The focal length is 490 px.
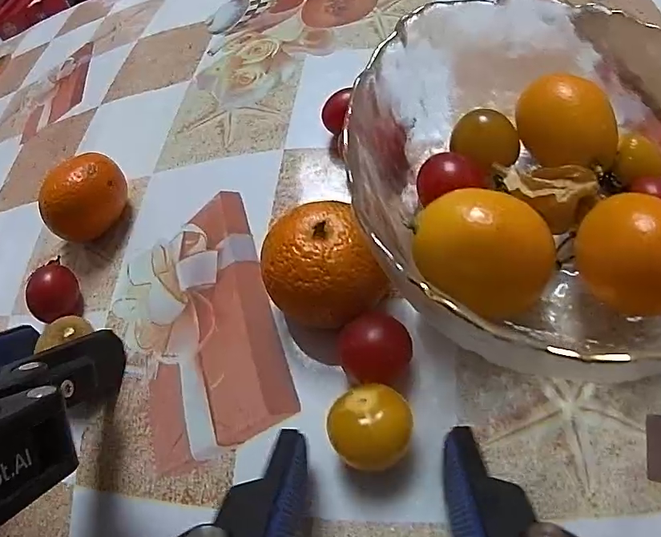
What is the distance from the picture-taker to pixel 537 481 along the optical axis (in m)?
0.111

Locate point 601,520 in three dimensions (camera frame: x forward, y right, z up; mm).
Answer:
(101, 69, -64)

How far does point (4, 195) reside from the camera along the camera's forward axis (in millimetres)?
243

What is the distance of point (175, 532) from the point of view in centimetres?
12.6

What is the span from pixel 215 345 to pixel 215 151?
8.9 cm

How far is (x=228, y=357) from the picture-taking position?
15.1 cm

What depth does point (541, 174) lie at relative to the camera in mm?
127

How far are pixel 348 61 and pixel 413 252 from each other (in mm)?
128

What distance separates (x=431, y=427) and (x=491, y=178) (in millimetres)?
77

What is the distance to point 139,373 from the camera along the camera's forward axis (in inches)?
6.18

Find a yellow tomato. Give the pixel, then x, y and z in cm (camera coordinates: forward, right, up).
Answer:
(369, 427), at (11.1, 0.9, -3.7)

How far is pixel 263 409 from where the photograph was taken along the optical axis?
0.139 m

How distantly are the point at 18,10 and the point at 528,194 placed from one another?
218.6 cm

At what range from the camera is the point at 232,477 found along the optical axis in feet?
0.430

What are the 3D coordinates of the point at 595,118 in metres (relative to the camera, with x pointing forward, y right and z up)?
(0.127, 0.078, 0.047)

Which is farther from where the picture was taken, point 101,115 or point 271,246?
point 101,115

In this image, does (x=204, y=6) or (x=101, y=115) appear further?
(x=204, y=6)

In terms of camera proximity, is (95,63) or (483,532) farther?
(95,63)
